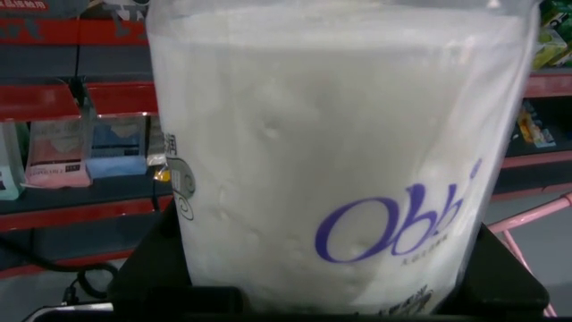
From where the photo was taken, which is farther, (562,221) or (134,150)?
(562,221)

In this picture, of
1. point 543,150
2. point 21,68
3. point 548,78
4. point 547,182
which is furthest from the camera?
point 547,182

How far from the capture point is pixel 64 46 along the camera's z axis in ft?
1.008

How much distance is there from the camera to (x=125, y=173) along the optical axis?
66.7 centimetres

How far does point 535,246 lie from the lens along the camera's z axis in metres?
1.398

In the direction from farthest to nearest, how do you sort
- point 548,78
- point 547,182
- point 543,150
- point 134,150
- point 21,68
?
point 547,182 > point 543,150 > point 134,150 > point 548,78 > point 21,68

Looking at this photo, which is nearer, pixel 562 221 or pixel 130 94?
pixel 130 94

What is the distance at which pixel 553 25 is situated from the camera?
17.48 inches

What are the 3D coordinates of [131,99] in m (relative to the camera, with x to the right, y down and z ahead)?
(-0.160, -0.067, 0.315)

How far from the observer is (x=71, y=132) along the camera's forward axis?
26.02 inches

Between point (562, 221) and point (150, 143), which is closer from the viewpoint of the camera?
point (150, 143)

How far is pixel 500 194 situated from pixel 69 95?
5.235 ft

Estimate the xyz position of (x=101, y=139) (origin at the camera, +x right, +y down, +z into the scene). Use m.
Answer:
(-0.403, -0.050, 0.658)

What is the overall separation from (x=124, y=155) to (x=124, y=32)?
0.413 meters

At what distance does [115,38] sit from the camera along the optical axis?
0.310 meters

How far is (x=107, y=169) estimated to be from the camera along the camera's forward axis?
2.143ft

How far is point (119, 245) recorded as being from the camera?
3.229ft

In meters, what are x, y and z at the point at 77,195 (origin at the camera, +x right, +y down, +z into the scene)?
(-0.446, 0.072, 0.644)

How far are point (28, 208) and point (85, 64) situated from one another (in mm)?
493

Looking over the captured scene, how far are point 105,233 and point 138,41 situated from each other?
0.878 meters

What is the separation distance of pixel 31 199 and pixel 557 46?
3.165 feet

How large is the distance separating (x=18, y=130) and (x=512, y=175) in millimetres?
1753

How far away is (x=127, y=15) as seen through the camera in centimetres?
29.1
